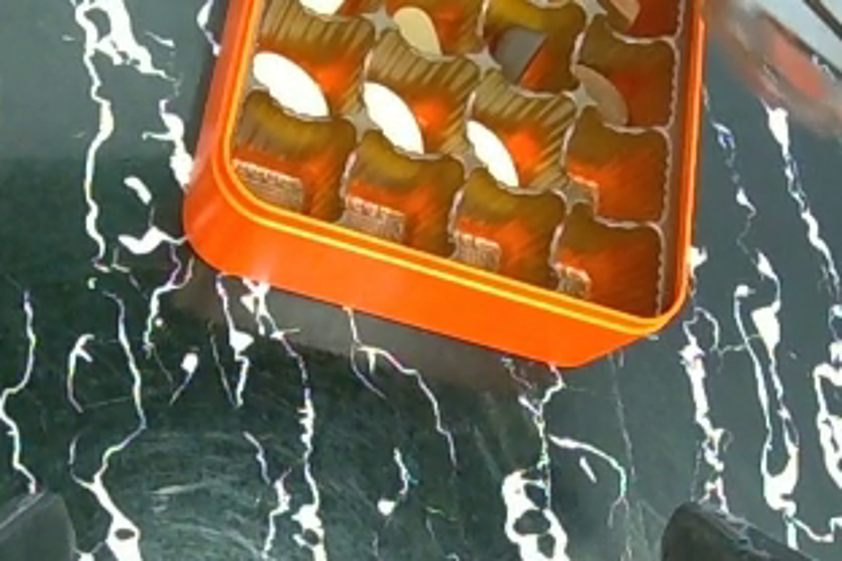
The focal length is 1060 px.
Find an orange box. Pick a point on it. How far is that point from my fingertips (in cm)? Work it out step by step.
Where the fingertips would meet: pixel (368, 534), depth ≈ 14.9 cm
Orange box: pixel (452, 117), depth ≈ 41.6 cm
Forward = object depth - fingertip depth = 41.6 - 14.9 = 26.7 cm
Right of the fingertips ≈ 3.0 cm
Down from the fingertips ≈ -13.0 cm
Straight-line distance = √(forward² + right² + down²) = √(26.7² + 3.0² + (-13.0)²) = 29.8 cm
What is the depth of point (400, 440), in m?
0.41
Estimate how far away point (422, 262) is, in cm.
36.3
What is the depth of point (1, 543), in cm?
12.3
